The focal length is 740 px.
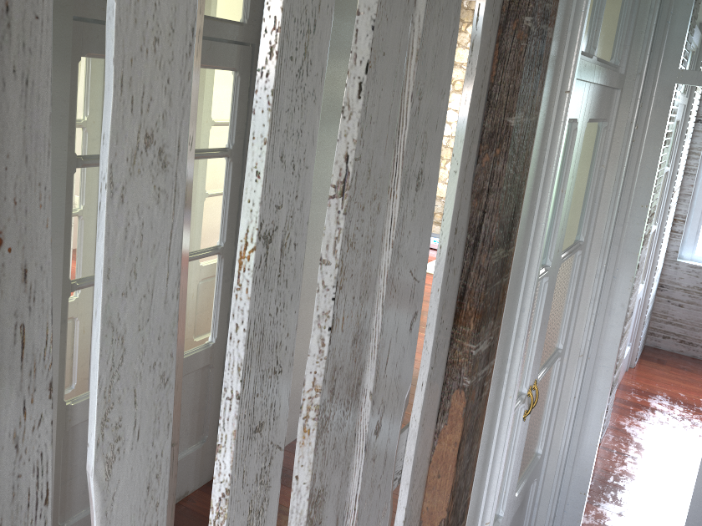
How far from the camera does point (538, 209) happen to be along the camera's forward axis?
1.66 metres

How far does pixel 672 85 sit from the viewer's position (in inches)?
105

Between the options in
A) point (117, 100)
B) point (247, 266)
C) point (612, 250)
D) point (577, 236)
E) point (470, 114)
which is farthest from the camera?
point (612, 250)

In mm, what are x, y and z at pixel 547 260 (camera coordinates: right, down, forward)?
(588, -9, 2200)

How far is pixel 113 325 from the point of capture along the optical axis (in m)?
0.61

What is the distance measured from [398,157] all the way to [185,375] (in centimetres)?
247

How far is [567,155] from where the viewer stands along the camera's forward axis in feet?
6.96

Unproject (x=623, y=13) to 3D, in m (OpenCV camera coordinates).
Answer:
(0.91, -0.83, 2.43)

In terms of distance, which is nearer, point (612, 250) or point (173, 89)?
point (173, 89)

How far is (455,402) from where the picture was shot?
1.51m

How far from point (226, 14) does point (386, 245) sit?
5449 mm

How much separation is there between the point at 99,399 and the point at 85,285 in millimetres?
2142

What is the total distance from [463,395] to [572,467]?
1.82 m

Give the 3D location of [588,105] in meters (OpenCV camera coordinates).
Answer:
(0.71, -0.47, 2.17)

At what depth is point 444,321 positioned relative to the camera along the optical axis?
4.57ft

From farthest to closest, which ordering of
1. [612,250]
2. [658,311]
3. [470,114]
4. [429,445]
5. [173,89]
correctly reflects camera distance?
[658,311], [612,250], [429,445], [470,114], [173,89]

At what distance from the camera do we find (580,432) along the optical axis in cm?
303

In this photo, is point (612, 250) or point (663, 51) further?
point (612, 250)

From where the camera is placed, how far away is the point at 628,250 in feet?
9.28

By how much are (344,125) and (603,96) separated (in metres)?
1.71

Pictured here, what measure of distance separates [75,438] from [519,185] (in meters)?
2.06

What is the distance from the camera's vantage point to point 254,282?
30.9 inches
